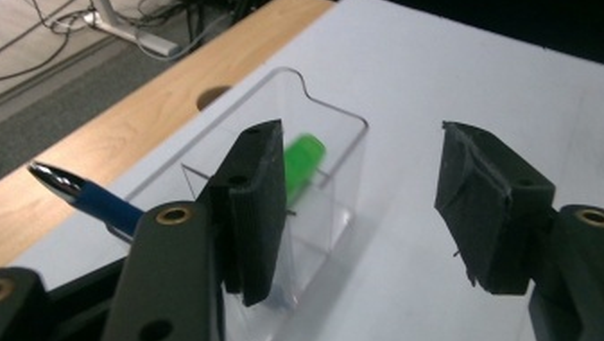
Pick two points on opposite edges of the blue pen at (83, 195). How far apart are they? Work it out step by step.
True span ≈ 1.0 cm
Edge pixels: (76, 208), (91, 182)
Span in pixels = √((91 - 76)² + (208 - 182)²) = 30 px
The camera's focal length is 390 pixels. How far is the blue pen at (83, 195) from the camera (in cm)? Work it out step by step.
Distance = focal length × true span / span in pixels = 390 × 1.0 / 30 = 13.0 cm
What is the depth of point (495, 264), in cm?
8.9
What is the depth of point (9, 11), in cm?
168.9
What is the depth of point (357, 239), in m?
0.27
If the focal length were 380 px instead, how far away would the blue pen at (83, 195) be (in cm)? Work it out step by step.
Distance = focal length × true span / span in pixels = 380 × 1.0 / 30 = 12.7 cm
